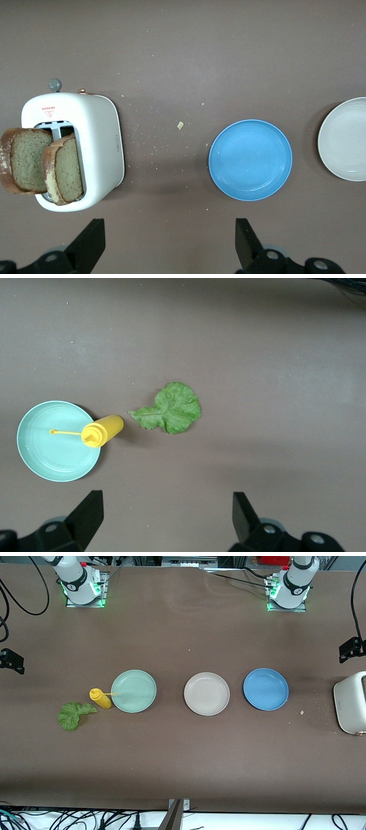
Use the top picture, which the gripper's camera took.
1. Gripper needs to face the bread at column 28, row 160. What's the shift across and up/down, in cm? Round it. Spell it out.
Left twenty-four centimetres and up one centimetre
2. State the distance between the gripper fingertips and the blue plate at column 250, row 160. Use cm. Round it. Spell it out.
Forty-two centimetres
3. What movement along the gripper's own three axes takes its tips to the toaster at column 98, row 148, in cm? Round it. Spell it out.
Left fifteen centimetres, up two centimetres and forward twenty-five centimetres
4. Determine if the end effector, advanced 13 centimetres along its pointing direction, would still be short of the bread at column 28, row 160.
Yes
